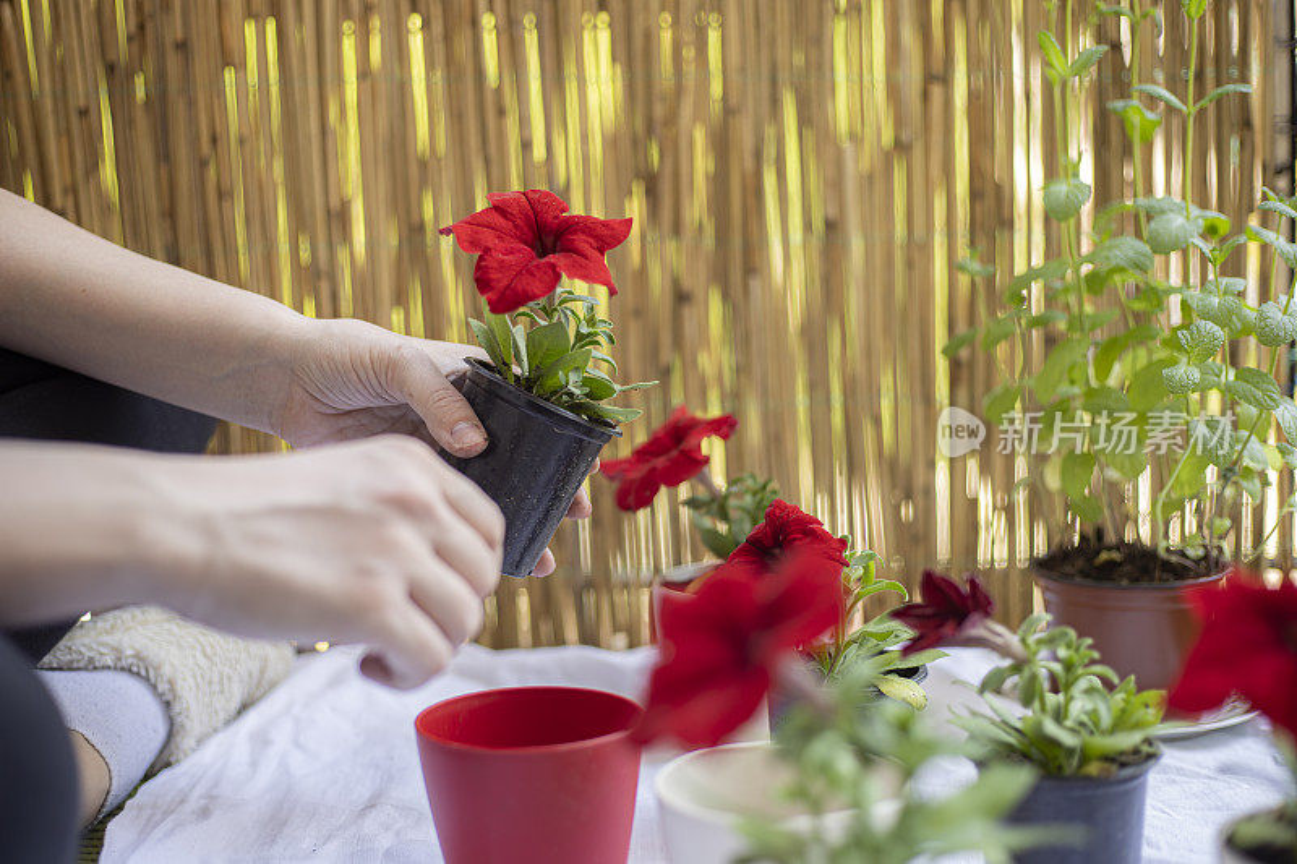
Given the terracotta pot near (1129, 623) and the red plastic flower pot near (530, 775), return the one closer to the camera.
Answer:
The red plastic flower pot
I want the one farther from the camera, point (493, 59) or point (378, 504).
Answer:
Point (493, 59)
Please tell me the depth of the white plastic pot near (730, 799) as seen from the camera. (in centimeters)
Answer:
64.7 centimeters
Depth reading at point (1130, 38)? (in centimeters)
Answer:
116.4 centimeters
